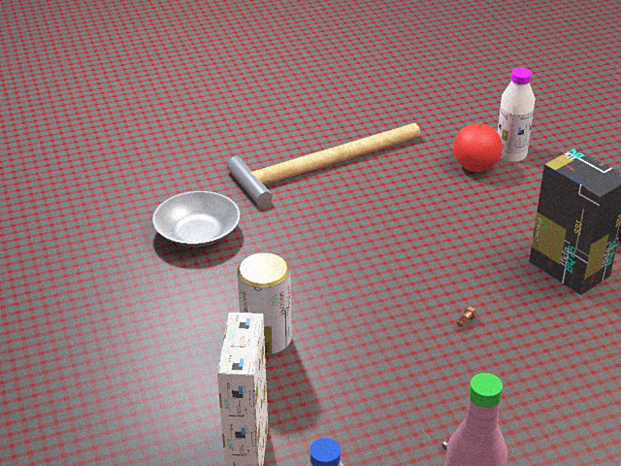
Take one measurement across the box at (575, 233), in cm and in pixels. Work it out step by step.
Actual size: about 18.3 cm
Opposite edges: (568, 285), (588, 155)
Apparent size = sqrt((588 - 568)^2 + (285 - 155)^2) = 132 px
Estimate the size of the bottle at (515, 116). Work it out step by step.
Actual size: about 15.4 cm
Opposite edges: (509, 161), (522, 68)
Apparent size = sqrt((522 - 509)^2 + (161 - 68)^2) = 94 px
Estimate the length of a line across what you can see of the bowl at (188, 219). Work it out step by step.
Actual size: about 12.5 cm
Opposite edges: (152, 219), (238, 219)
Apparent size = 238 - 152 = 86 px
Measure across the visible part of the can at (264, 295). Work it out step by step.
Actual size: about 13.2 cm
Opposite edges: (262, 253), (267, 354)
Apparent size = sqrt((267 - 262)^2 + (354 - 253)^2) = 101 px
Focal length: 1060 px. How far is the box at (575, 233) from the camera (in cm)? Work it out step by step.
Distance = focal length * actual size / apparent size = 1060 * 18.3 / 132 = 147.0 cm
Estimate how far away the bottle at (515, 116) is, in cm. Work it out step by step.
Distance = focal length * actual size / apparent size = 1060 * 15.4 / 94 = 173.7 cm
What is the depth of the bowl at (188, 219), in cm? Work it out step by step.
Distance = focal length * actual size / apparent size = 1060 * 12.5 / 86 = 154.1 cm
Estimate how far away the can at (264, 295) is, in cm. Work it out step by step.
Distance = focal length * actual size / apparent size = 1060 * 13.2 / 101 = 138.5 cm
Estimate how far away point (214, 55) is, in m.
2.005
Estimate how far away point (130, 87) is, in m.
1.910
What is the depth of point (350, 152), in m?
1.707
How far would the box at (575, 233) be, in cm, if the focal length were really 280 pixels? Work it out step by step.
Distance = focal length * actual size / apparent size = 280 * 18.3 / 132 = 38.8 cm
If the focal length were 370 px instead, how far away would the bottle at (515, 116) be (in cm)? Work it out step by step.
Distance = focal length * actual size / apparent size = 370 * 15.4 / 94 = 60.6 cm
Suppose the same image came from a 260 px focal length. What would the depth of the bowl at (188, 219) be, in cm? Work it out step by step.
Distance = focal length * actual size / apparent size = 260 * 12.5 / 86 = 37.8 cm
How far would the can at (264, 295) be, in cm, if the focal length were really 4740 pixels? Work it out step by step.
Distance = focal length * actual size / apparent size = 4740 * 13.2 / 101 = 619.5 cm
